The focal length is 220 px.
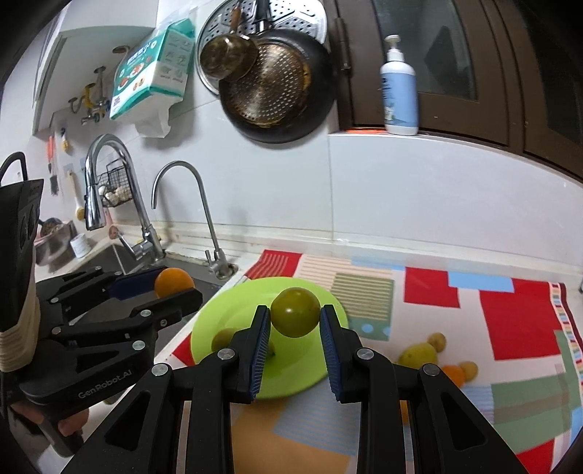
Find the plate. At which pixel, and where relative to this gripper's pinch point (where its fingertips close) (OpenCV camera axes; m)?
[233,310], offset (-0.100, 0.059, 0.214)

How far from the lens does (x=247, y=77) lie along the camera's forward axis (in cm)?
29.3

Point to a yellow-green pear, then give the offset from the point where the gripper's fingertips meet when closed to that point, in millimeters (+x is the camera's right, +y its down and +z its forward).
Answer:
(417, 355), offset (132, 78, 70)

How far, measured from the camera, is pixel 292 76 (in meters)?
0.272

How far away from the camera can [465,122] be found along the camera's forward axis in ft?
0.926

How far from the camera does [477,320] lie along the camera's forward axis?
10.12 inches

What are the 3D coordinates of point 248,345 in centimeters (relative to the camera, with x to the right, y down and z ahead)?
(-1.8, 3.8, 8.2)

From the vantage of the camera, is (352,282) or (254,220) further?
(254,220)

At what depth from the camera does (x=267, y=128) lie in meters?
0.346

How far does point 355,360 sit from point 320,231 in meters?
0.389

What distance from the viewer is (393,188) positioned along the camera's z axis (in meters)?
0.351

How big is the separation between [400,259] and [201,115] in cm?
52.1

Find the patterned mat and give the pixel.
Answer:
(517, 317)

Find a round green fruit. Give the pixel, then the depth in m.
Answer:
(295, 317), 0.116 m

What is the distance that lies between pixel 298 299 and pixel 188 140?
51.5cm

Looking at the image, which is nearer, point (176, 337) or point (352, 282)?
point (176, 337)

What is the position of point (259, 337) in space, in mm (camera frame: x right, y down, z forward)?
(-15, 37, 90)

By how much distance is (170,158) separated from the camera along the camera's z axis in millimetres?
504

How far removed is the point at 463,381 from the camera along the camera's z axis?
0.163 meters

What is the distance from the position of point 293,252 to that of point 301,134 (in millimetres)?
240

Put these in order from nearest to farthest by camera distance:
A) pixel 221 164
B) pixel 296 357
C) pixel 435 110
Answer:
pixel 296 357 → pixel 435 110 → pixel 221 164
